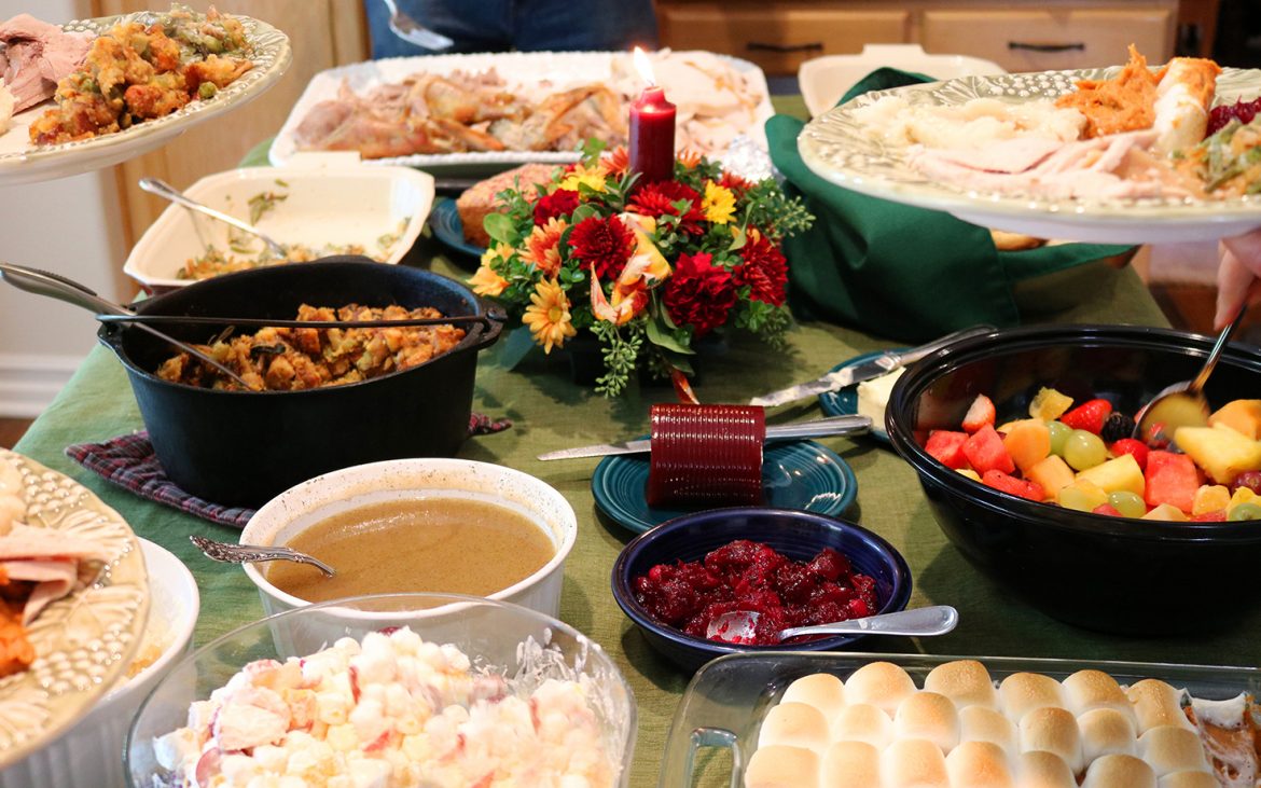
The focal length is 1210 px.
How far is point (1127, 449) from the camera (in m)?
1.186
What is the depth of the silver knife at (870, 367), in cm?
152.4
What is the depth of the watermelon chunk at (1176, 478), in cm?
113.5
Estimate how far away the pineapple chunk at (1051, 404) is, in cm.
125.2
